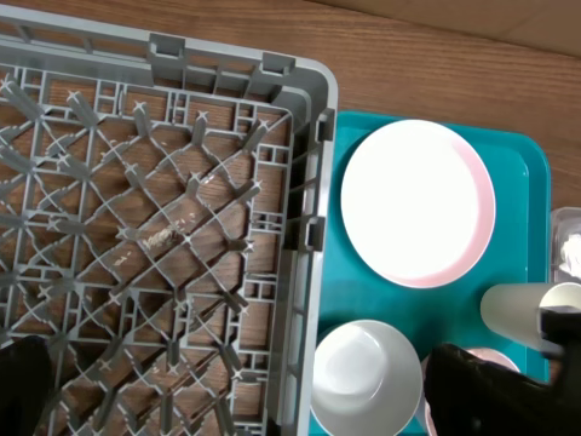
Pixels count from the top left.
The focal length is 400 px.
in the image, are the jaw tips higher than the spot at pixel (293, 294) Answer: No.
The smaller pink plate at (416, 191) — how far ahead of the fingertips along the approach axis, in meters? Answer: Roughly 0.348 meters ahead of the tips.
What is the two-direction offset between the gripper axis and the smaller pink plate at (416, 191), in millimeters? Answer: It's 203 millimeters right and 99 millimeters down in the gripper's frame.
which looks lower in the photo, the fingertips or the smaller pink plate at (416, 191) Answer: In the photo, the fingertips appear lower than the smaller pink plate at (416, 191).
